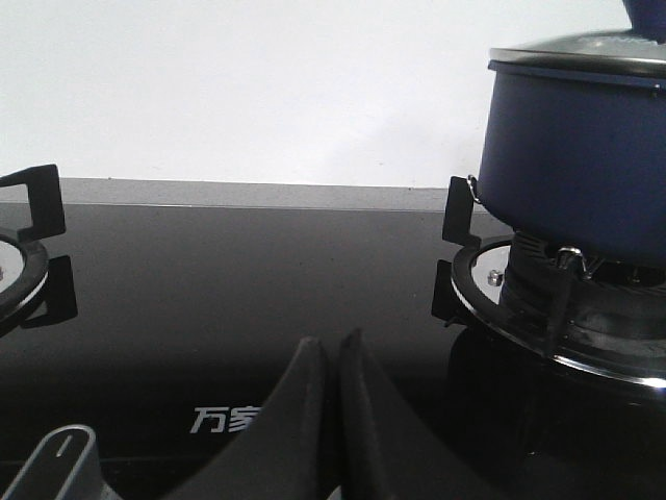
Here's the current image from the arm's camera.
est. distance the pot at (578, 156) to point (21, 41) (millimetres) ... 490
depth to point (276, 40) (millimetres) ... 501
Euclidean distance point (245, 47) to point (527, 330) (millimetres) ... 372
